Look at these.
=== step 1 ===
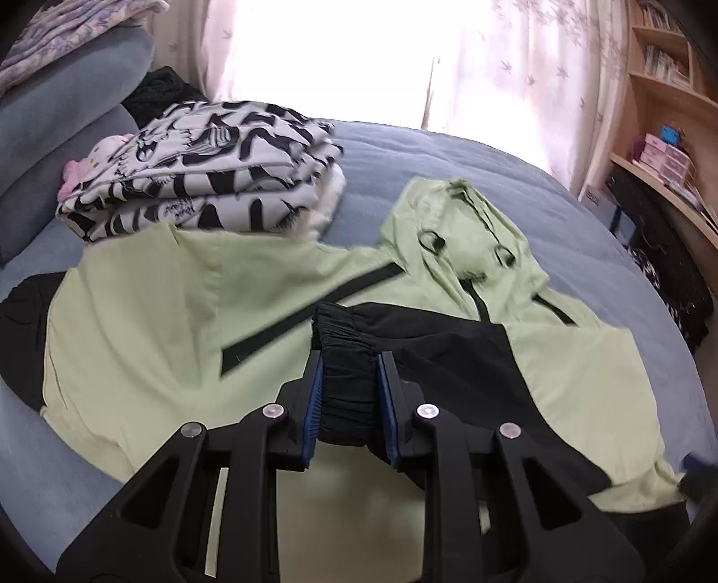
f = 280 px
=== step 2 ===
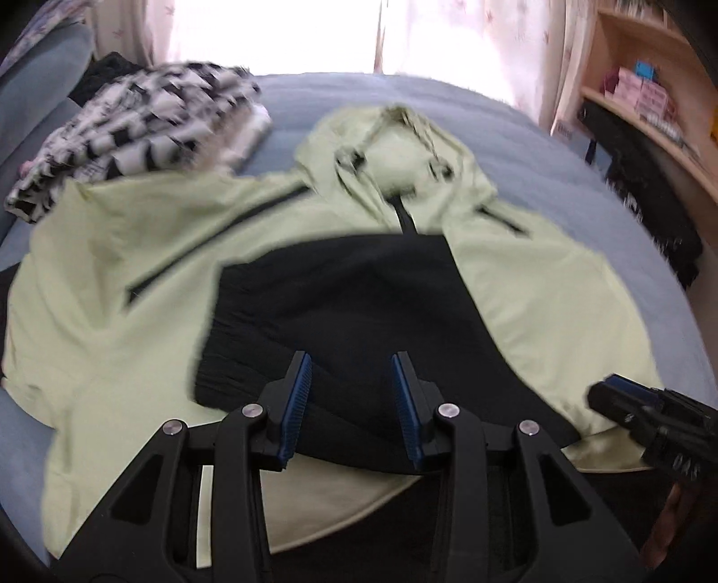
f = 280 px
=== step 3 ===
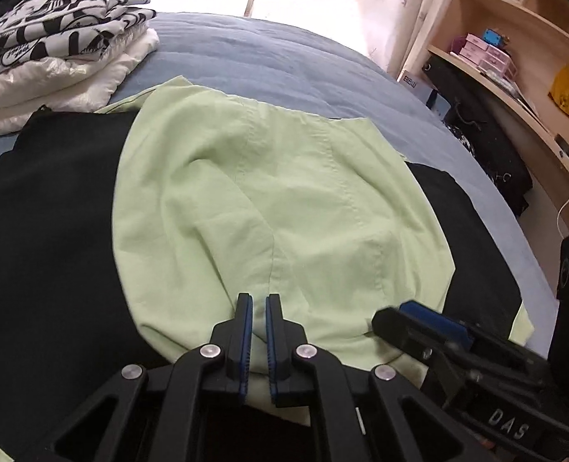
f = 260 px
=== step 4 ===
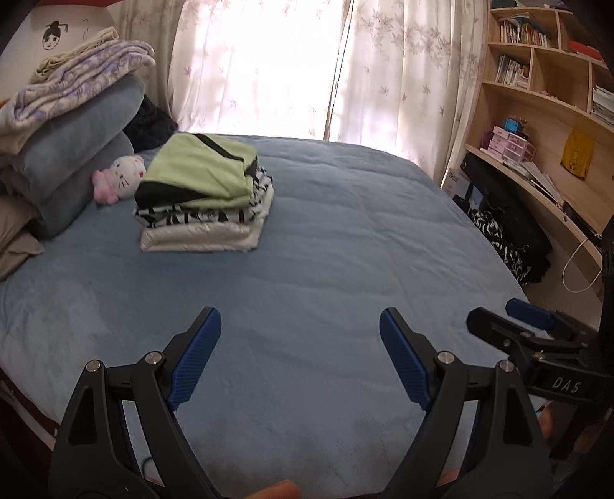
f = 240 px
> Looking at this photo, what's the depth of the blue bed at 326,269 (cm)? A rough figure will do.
59
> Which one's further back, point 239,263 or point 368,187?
point 368,187
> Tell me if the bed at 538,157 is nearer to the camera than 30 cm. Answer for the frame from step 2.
no
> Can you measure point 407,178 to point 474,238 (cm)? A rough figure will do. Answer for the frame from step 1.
20
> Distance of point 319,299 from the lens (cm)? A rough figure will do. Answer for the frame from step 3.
15
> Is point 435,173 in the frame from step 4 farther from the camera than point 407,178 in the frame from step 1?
yes
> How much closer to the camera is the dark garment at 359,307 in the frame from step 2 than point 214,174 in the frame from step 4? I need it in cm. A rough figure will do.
40
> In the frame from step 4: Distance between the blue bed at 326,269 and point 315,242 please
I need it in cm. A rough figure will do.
10
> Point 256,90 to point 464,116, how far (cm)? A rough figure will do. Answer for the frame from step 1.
114
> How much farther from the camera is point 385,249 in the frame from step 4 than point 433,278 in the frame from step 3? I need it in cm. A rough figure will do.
48
